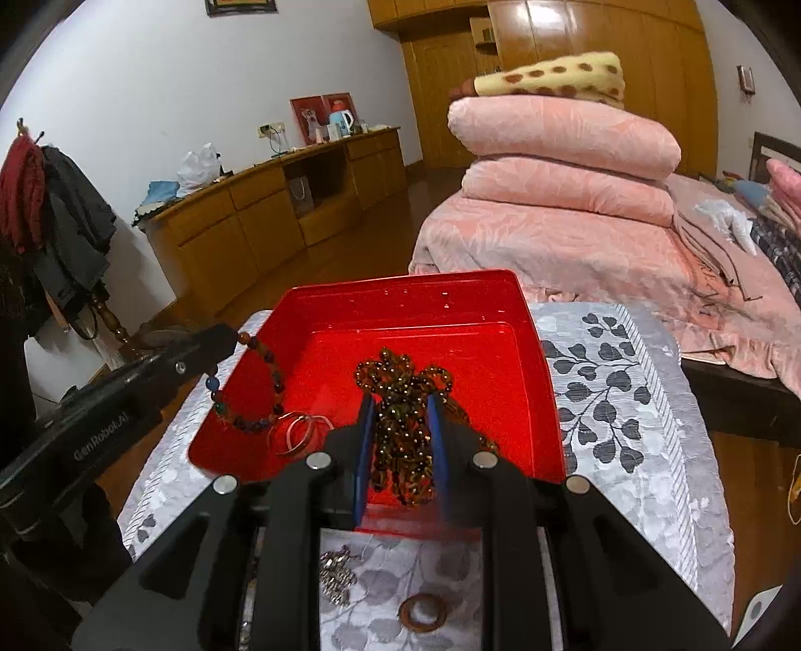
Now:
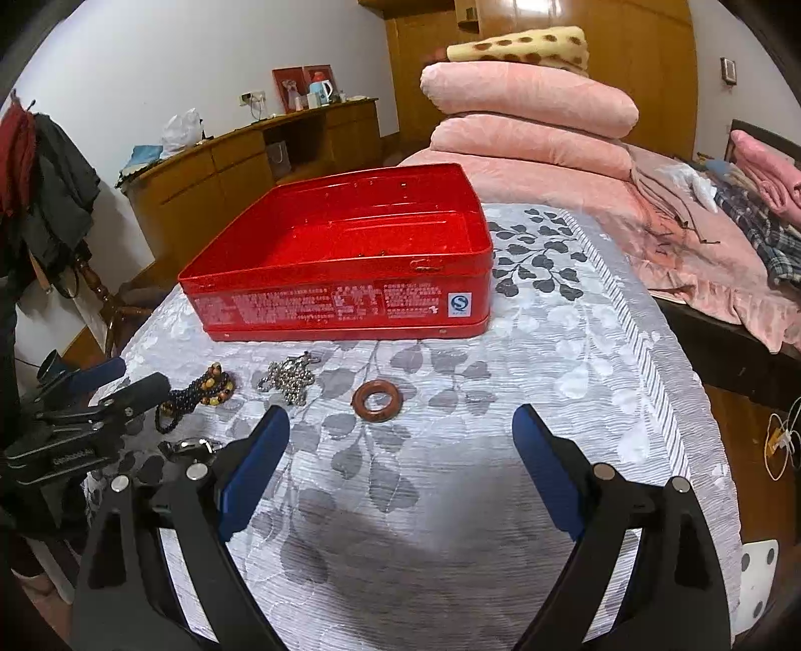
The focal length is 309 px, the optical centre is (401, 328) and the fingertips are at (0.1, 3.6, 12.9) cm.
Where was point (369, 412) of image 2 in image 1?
[415, 623]
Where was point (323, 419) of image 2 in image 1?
[368, 622]
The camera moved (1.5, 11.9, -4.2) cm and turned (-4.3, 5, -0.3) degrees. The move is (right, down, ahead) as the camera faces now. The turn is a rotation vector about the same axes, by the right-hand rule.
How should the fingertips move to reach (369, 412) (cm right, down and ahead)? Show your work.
Match in image 1: (415, 623)
Lens distortion: too large to triangulate
Depth ≈ 17.4 cm
Right of the camera ≈ -1.9 cm
Down from the camera ≈ 4.9 cm
From the fingertips = (right, down, depth) − fingertips = (-1.9, 4.9, 17.4) − (0.1, 3.6, 12.9) = (-2.0, 1.3, 4.5) cm
Between the fingers? no
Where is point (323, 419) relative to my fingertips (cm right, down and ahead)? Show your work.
Match in image 1: (368, 622)
Lens distortion: too large to triangulate
Depth ≈ 17.9 cm
Right of the camera ≈ -4.8 cm
Down from the camera ≈ 5.6 cm
From the fingertips = (right, down, depth) − fingertips = (-4.8, 5.6, 17.9) − (0.1, 3.6, 12.9) = (-4.9, 2.0, 5.0) cm
Between the fingers? no
